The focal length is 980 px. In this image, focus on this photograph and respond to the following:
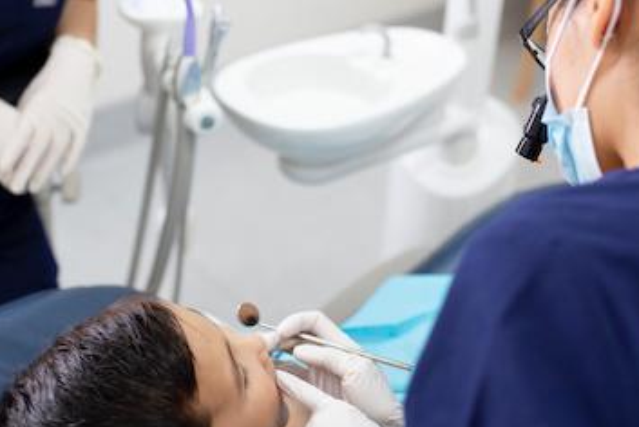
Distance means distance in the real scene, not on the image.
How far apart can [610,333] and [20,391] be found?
64 centimetres

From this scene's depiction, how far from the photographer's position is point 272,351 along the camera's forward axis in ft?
3.96

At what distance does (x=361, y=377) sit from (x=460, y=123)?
1.02 m

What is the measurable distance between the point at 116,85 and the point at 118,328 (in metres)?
1.87

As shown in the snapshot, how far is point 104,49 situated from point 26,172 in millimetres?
1378

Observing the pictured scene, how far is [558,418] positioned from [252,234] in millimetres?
2079

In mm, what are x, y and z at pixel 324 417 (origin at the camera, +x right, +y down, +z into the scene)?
(5, 207, 998)

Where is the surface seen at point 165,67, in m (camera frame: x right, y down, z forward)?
(-0.25, -0.23, 1.58)

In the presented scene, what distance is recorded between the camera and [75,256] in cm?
249

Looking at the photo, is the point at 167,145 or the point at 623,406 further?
the point at 167,145

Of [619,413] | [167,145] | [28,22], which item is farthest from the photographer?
[167,145]

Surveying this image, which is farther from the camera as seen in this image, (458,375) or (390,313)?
(390,313)

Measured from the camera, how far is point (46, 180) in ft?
4.84

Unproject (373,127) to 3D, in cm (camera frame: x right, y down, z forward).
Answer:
(10, -15, 174)

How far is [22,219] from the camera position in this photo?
5.01ft

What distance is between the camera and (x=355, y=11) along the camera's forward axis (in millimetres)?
3387

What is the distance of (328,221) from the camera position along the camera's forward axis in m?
2.76

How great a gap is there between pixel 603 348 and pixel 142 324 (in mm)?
552

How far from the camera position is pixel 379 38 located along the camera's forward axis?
2016 millimetres

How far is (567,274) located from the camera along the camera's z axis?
0.64 meters

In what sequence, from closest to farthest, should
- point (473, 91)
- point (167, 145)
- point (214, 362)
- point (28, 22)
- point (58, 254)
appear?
1. point (214, 362)
2. point (28, 22)
3. point (167, 145)
4. point (473, 91)
5. point (58, 254)

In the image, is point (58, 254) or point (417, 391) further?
point (58, 254)

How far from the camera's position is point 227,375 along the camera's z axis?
1079mm
